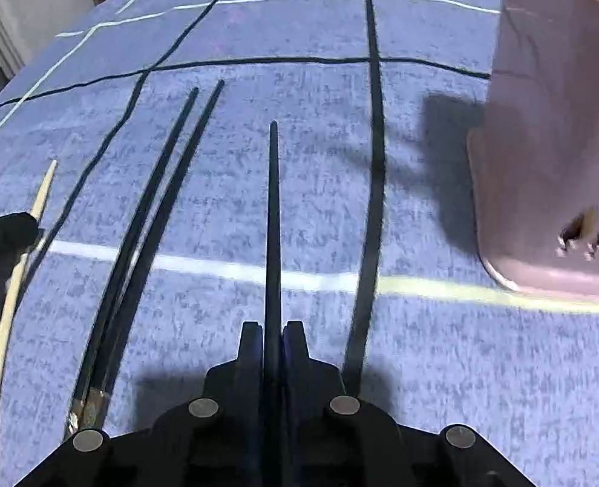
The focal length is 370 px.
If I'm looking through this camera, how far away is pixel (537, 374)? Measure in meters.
0.106
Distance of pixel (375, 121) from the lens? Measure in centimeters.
18.4
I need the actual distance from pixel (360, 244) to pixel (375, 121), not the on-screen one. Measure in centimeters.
7.6
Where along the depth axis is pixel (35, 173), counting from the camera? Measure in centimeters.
19.9
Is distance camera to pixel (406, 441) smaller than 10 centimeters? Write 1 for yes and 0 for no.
1
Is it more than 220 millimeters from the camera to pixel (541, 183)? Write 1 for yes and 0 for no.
0
